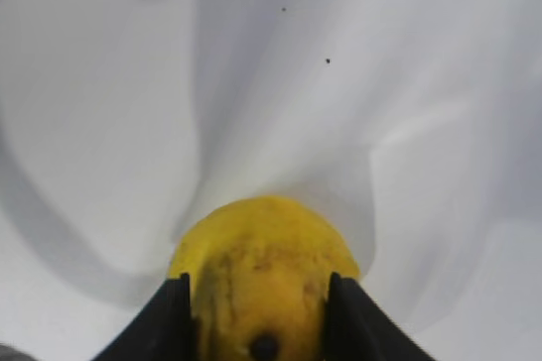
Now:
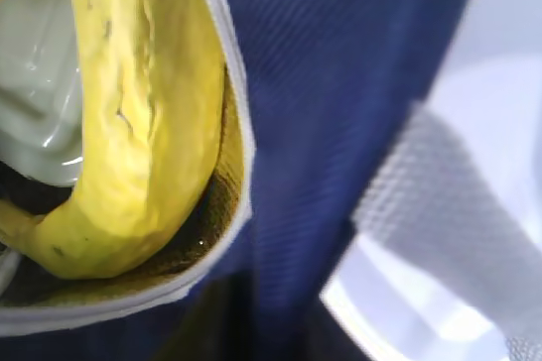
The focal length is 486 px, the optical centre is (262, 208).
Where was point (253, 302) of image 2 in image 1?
out of view
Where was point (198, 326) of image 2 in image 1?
on the gripper
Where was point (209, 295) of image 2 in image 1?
on the gripper
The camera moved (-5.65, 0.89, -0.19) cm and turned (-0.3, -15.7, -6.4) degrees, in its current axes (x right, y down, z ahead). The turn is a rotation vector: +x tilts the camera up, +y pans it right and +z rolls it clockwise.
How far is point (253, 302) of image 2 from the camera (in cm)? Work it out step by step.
Same point in image 1: out of view, so can't triangulate
Depth ≈ 10.1 cm
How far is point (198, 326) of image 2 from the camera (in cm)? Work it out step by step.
Same point in image 1: it moves with the camera, so can't triangulate
Depth ≈ 9.2 cm
